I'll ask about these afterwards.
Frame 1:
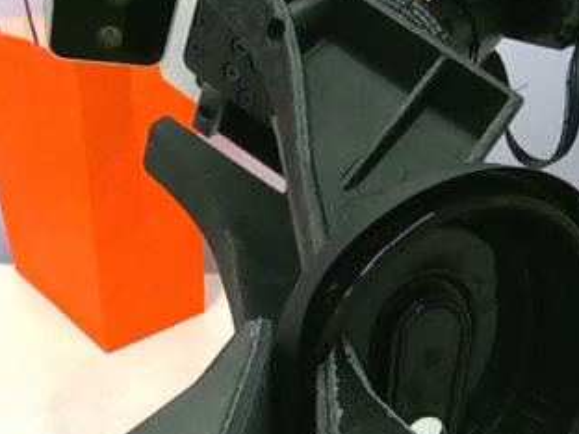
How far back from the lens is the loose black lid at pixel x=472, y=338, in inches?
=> 6.4 inches.
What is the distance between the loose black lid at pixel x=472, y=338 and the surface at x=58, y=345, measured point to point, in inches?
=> 23.5 inches.
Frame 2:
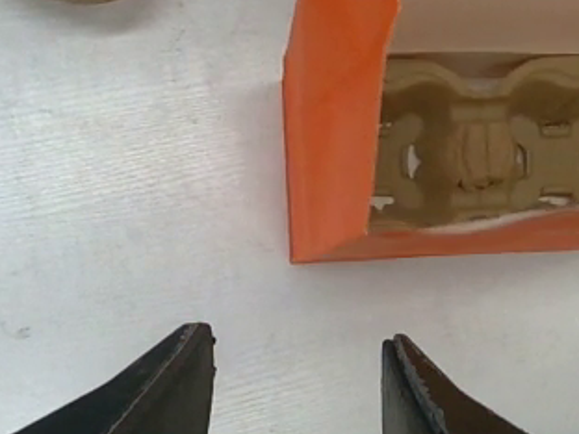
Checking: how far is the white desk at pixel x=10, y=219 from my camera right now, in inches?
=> 16.7 inches.
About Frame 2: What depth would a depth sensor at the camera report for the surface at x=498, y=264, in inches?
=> 18.1 inches.
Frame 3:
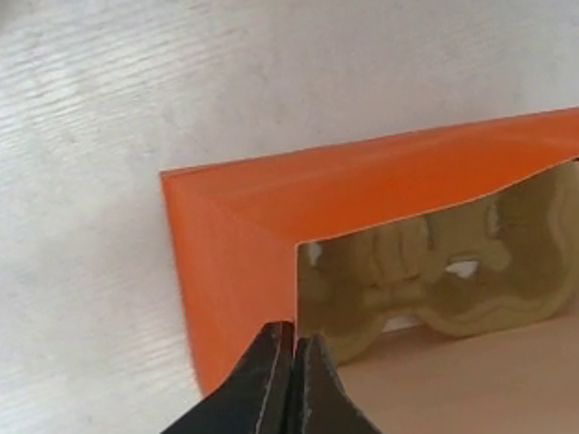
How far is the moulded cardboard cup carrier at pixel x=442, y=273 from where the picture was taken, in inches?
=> 14.7 inches.
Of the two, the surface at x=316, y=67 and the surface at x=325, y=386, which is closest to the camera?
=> The surface at x=325, y=386.
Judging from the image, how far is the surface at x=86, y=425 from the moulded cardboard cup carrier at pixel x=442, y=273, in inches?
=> 8.2 inches.
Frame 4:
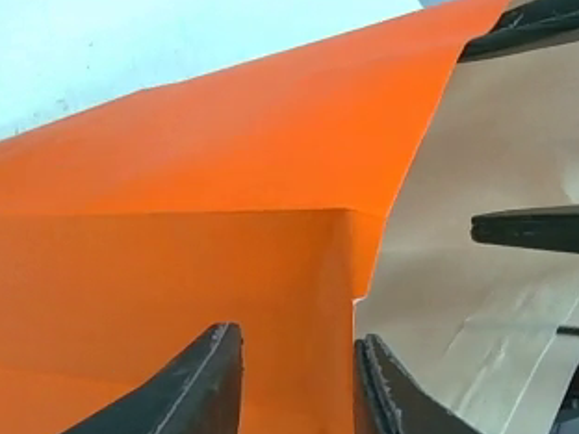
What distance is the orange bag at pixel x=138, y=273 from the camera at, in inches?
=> 7.4 inches.
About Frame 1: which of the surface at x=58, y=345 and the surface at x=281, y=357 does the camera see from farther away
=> The surface at x=58, y=345.
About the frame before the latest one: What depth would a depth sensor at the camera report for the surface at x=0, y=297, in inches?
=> 14.9 inches.
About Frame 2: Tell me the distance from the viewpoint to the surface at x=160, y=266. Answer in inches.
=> 17.1 inches.
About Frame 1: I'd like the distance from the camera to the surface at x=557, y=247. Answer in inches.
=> 6.1 inches.
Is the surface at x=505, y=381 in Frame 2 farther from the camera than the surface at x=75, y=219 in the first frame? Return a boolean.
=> False
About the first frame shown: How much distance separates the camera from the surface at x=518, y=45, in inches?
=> 29.2 inches.
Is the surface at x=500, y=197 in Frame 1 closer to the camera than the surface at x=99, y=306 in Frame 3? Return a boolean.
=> True
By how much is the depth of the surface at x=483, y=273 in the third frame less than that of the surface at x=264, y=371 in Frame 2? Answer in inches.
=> 2.6 inches.
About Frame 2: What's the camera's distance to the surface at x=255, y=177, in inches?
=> 17.4 inches.
